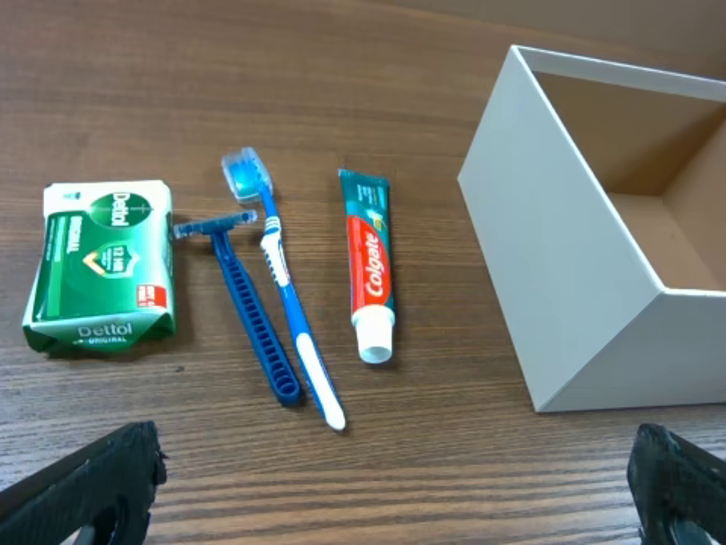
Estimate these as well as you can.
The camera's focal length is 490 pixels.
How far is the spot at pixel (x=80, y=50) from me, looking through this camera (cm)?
37.9 centimeters

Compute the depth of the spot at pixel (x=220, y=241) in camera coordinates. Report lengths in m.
0.270 meters

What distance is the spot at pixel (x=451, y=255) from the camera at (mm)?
306 millimeters

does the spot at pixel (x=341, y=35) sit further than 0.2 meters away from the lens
yes

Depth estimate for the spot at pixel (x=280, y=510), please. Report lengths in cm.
19.8 centimeters

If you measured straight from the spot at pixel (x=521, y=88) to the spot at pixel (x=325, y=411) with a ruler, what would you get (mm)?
197 millimeters

